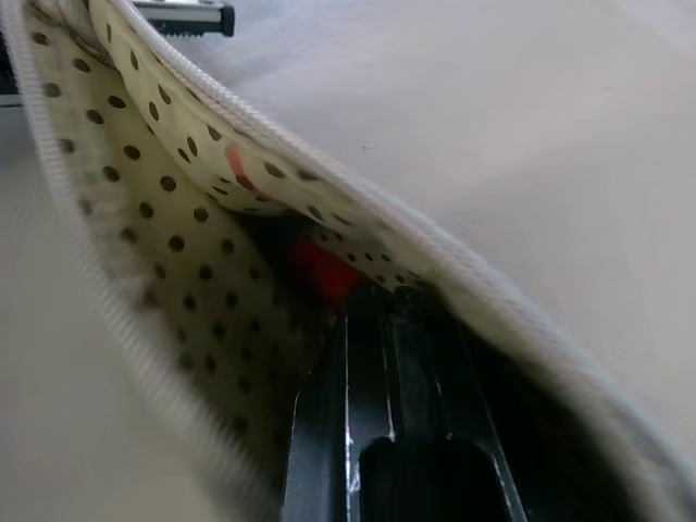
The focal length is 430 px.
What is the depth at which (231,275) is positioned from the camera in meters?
0.102

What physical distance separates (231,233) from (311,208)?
3.7cm

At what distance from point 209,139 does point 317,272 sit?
0.040 metres

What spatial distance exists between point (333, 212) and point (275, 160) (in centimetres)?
1.2

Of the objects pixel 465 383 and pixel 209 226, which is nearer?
pixel 465 383

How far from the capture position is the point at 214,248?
3.98 inches

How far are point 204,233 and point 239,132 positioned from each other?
0.121 ft

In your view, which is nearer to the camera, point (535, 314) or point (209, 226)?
point (535, 314)

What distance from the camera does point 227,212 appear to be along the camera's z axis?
0.104m

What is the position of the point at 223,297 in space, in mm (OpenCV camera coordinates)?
(-27, 9, 99)

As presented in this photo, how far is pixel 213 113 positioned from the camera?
0.071 meters

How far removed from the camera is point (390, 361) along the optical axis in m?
0.063

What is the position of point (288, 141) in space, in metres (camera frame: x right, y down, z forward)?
(-0.008, -0.018, 0.065)

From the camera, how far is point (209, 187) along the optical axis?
0.310 feet

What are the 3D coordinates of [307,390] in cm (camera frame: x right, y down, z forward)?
(-0.5, 1.9, 6.2)

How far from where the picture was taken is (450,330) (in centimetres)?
6.7

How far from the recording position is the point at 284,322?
4.13 inches

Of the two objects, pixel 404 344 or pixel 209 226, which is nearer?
pixel 404 344

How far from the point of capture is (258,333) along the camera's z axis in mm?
101

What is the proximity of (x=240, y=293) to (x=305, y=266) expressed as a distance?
1.6 cm
